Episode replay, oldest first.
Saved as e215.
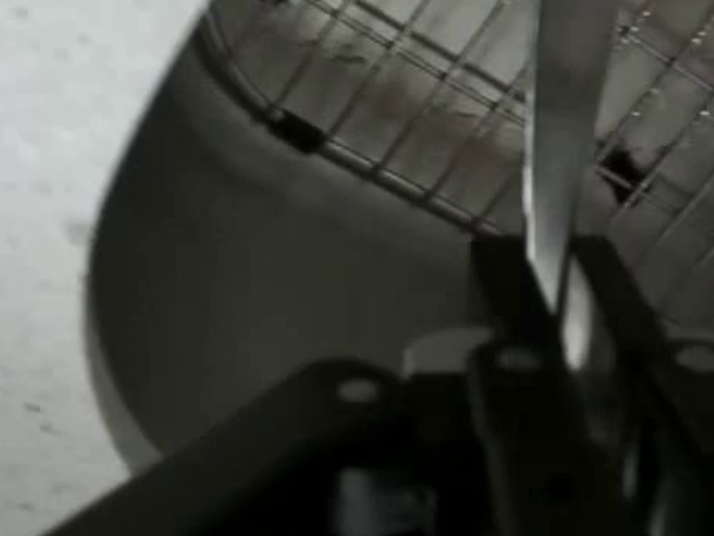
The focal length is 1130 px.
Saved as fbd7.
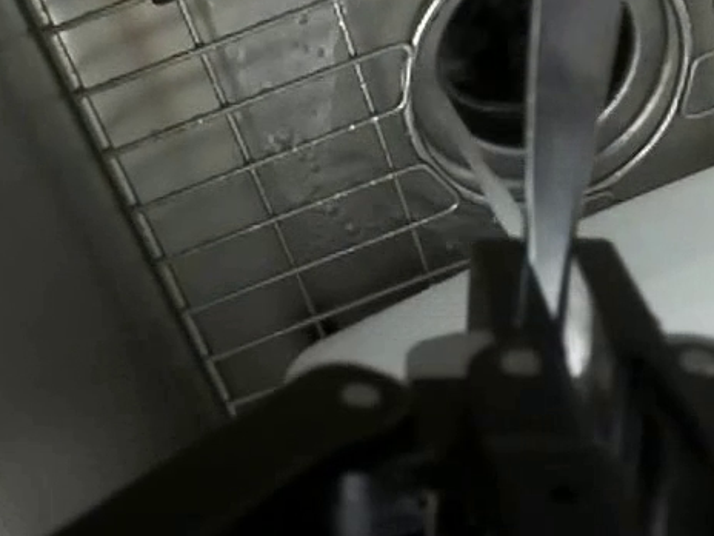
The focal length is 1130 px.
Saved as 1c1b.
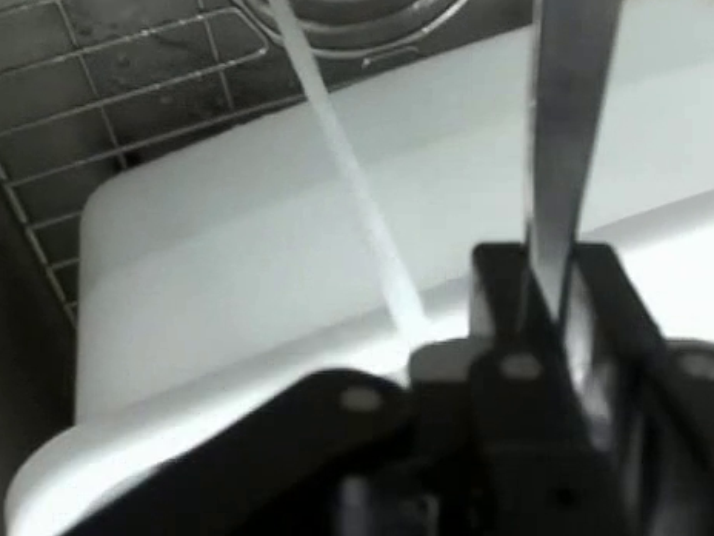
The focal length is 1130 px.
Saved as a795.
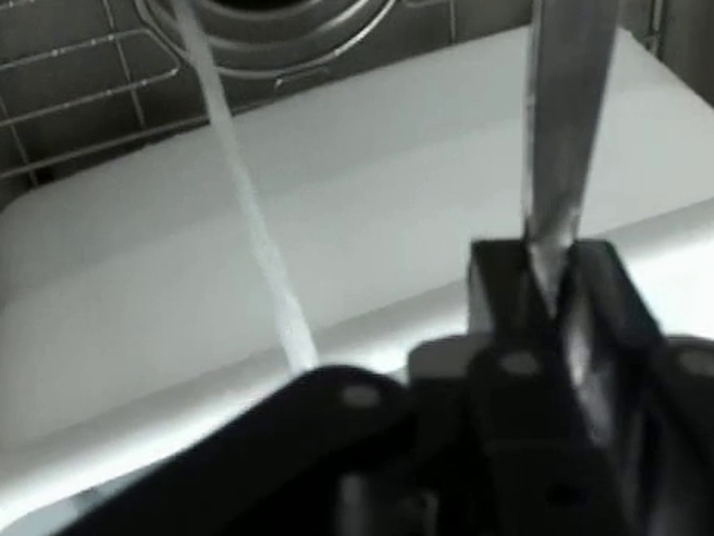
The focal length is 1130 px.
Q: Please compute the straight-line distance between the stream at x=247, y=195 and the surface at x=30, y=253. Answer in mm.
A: Approx. 94 millimeters.
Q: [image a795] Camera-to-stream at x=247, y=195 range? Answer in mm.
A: Approx. 431 millimeters.
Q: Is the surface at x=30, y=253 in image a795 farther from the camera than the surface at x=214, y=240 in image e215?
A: Yes.
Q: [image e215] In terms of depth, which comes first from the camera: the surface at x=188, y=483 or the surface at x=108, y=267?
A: The surface at x=188, y=483.
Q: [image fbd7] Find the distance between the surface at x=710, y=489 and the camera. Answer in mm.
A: Approx. 108 millimeters.
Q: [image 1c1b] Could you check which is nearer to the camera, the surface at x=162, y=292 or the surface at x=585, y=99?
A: The surface at x=585, y=99.
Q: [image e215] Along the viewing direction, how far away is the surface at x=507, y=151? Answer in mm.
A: Approx. 481 millimeters.
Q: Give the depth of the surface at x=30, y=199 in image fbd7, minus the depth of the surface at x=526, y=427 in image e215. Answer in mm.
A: 261 millimeters.
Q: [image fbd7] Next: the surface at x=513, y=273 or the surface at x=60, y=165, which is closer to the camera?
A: The surface at x=513, y=273.
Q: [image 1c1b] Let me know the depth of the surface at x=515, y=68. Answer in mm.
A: Approx. 463 millimeters.
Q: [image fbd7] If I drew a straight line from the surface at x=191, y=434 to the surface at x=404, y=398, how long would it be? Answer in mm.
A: Approx. 367 millimeters.
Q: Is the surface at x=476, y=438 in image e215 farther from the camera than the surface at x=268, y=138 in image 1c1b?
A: No.
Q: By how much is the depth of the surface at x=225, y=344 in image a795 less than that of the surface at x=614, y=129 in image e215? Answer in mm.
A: 106 millimeters.
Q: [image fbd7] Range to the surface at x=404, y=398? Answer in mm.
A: Approx. 122 millimeters.
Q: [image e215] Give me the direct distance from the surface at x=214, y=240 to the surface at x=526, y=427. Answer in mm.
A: Approx. 278 millimeters.
